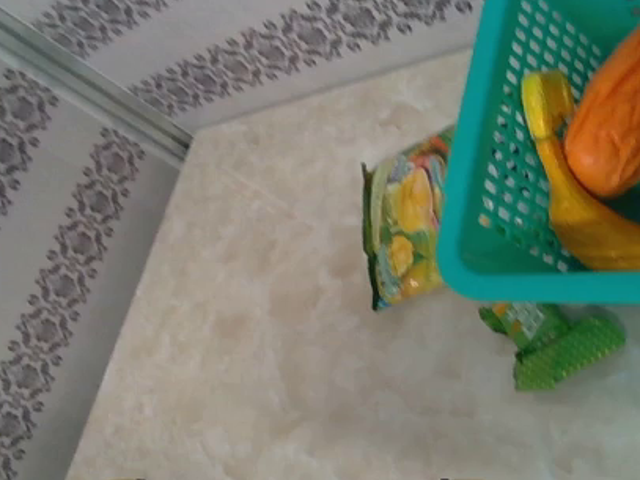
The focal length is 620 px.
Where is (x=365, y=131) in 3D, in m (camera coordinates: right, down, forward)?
(0.043, -0.102, 0.598)

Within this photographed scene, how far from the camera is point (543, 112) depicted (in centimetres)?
35.9

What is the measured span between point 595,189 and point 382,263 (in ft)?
0.538

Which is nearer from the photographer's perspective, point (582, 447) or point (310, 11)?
point (582, 447)

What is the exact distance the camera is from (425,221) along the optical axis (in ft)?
1.517

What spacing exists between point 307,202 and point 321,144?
0.067m

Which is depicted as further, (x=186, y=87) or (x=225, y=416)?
(x=186, y=87)

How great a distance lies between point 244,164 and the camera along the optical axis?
2.381ft

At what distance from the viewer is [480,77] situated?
370 mm

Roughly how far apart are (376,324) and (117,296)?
463 millimetres

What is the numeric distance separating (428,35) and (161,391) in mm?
438

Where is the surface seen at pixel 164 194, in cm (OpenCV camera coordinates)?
(-22.3, -6.5, 87.9)

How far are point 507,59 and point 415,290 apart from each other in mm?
167

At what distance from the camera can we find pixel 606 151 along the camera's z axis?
352 millimetres

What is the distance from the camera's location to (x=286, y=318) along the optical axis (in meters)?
0.558

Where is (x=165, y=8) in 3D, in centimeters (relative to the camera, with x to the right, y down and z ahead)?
(-15.5, -23.1, 62.5)

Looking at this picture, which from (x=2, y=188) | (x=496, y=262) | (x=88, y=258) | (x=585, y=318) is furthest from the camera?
(x=88, y=258)

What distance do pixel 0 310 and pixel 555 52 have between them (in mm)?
645

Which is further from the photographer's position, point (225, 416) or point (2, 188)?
point (2, 188)

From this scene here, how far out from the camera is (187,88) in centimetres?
76.0

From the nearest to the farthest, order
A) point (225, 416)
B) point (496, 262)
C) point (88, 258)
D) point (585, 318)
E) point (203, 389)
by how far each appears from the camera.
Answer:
point (496, 262) < point (585, 318) < point (225, 416) < point (203, 389) < point (88, 258)

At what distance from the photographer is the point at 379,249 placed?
1.579 feet

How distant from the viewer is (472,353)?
416 mm
